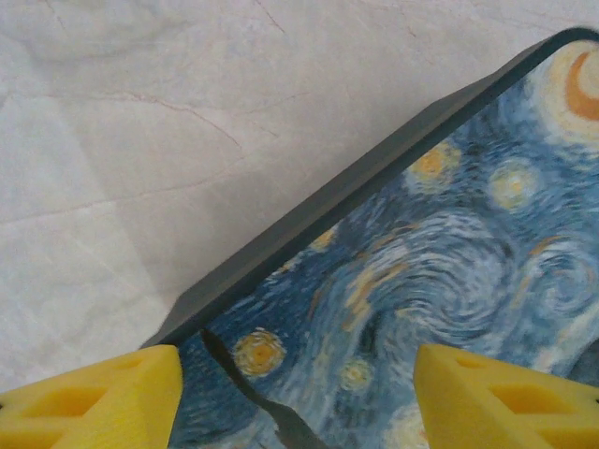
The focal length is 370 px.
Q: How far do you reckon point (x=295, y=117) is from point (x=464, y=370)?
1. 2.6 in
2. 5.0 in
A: 2.
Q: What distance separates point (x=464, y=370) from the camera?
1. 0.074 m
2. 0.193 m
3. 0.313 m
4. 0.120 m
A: 1.
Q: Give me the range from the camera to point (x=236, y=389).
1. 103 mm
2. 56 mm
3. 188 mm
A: 1.
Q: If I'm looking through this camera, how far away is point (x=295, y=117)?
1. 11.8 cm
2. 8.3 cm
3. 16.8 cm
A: 3.
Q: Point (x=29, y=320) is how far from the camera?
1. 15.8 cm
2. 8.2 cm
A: 1.
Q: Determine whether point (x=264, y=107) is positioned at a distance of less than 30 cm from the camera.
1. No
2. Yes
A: 2.
